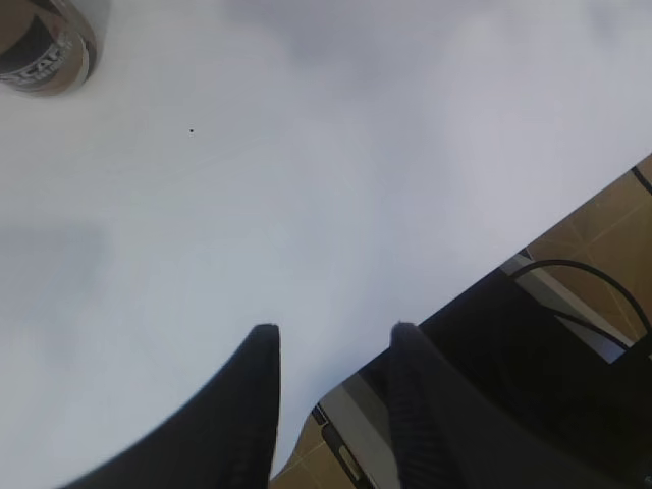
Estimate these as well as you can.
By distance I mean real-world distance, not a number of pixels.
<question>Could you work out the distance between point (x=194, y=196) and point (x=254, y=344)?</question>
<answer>About 23.0 cm.</answer>
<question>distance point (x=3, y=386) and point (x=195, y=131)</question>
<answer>About 19.6 cm.</answer>
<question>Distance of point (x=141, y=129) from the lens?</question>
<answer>About 31.3 cm.</answer>
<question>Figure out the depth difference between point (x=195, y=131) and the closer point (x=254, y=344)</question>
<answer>About 21.2 cm.</answer>
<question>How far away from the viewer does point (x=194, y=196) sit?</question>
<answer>About 32.0 cm.</answer>
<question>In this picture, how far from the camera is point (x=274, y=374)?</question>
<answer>About 10.6 cm.</answer>
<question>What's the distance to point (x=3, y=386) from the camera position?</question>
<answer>About 31.0 cm.</answer>
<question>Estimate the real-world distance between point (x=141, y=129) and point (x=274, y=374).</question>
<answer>About 24.9 cm.</answer>
